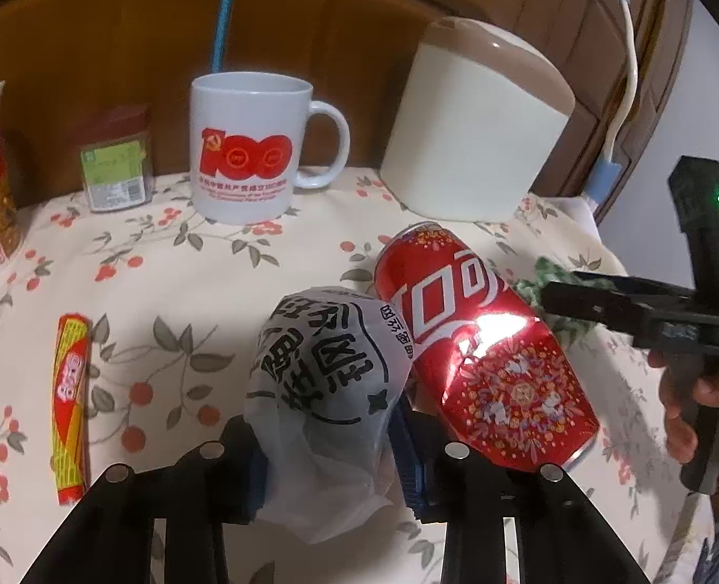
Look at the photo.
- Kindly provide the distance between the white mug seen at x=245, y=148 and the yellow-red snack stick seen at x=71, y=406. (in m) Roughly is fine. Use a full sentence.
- A string stretched from the white mug seen at x=245, y=148 to the yellow-red snack stick seen at x=71, y=406 would measure 0.17 meters.
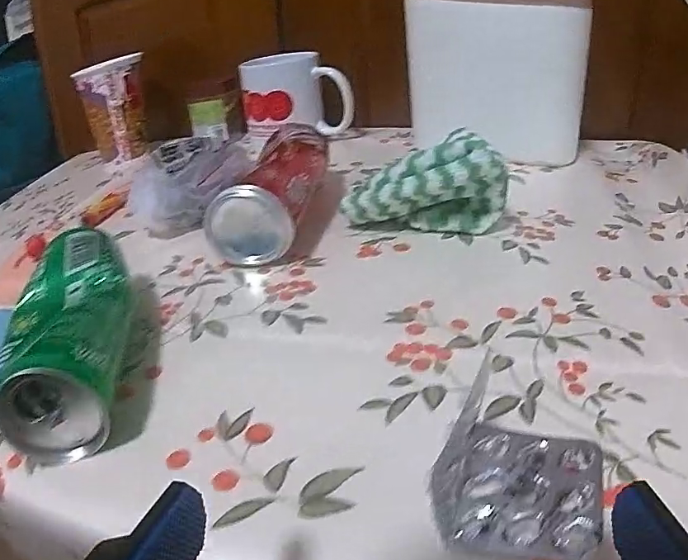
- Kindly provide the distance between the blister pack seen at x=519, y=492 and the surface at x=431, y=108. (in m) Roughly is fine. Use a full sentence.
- A string stretched from the blister pack seen at x=519, y=492 to the surface at x=431, y=108 would measure 0.36 meters.
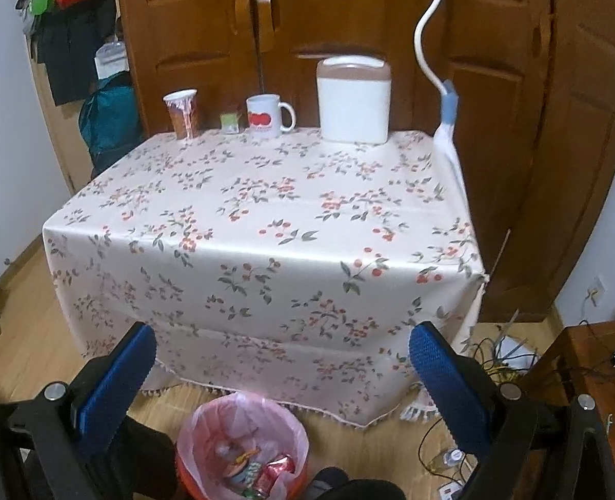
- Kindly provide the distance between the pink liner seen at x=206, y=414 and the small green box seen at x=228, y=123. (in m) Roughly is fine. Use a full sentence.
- A string stretched from the pink liner seen at x=206, y=414 to the small green box seen at x=228, y=123 would measure 0.74 meters.
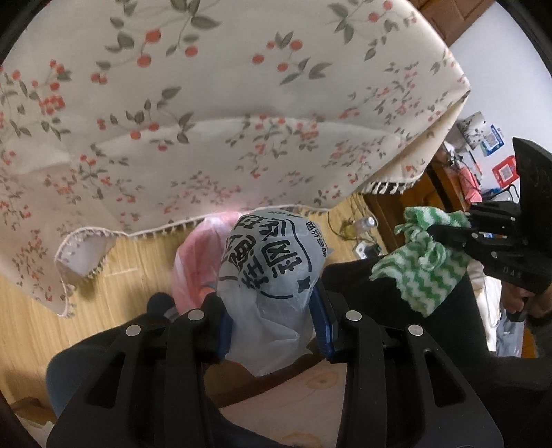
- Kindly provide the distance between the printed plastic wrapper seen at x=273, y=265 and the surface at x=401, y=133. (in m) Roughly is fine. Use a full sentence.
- A string stretched from the printed plastic wrapper seen at x=273, y=265 to the surface at x=401, y=133 would measure 0.37 meters.
